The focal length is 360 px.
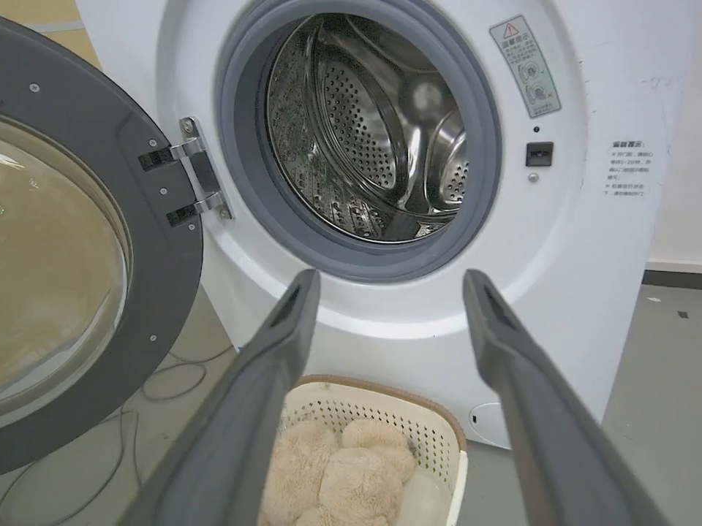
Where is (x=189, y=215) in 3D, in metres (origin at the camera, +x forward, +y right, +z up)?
(0.488, -0.210, 0.062)

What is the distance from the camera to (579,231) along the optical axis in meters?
0.308

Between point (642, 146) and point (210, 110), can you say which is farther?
point (210, 110)

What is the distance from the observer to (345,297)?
1.698 feet

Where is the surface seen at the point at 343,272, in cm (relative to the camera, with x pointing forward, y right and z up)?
(49.5, -1.1, -1.3)

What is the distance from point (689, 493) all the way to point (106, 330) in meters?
0.791

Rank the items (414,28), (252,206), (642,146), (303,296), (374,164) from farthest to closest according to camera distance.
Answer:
(374,164)
(252,206)
(414,28)
(642,146)
(303,296)

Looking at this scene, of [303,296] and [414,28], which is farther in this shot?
[414,28]

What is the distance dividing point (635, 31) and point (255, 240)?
477 millimetres

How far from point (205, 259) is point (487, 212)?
0.435 meters

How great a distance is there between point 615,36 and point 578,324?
0.266 m

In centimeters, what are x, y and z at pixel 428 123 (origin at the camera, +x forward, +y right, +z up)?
(69.8, 15.2, 27.8)

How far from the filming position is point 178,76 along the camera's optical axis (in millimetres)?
435

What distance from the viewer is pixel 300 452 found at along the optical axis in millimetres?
499

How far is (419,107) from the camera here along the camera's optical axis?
692 millimetres

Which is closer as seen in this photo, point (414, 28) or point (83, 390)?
point (414, 28)

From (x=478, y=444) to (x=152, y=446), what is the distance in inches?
24.39

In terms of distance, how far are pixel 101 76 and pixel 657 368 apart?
94.1 cm

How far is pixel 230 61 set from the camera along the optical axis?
1.288ft

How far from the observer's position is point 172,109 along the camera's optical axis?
0.465 meters

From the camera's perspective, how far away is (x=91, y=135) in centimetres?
38.8

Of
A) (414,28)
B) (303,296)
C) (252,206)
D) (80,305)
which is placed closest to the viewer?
(303,296)

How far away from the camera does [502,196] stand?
34.3 cm
